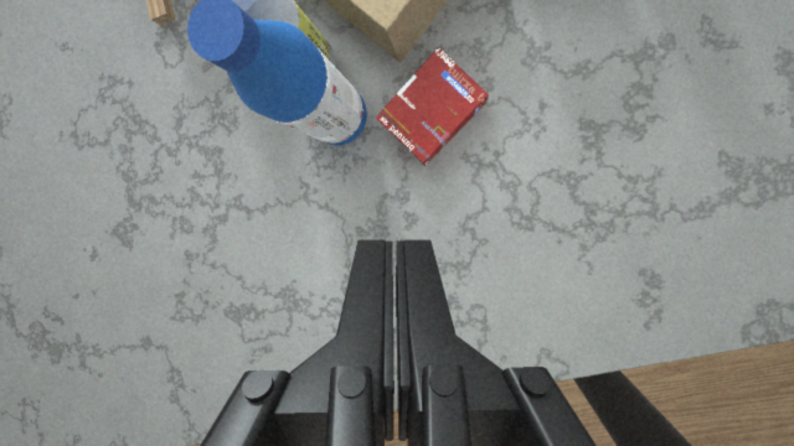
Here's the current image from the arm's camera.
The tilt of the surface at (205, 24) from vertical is 90°.
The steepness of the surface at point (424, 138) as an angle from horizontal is 0°.
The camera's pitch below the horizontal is 79°.
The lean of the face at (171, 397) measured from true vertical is 90°.
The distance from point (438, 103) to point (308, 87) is 11.8 centimetres.
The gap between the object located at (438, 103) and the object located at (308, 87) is 1.5 centimetres.
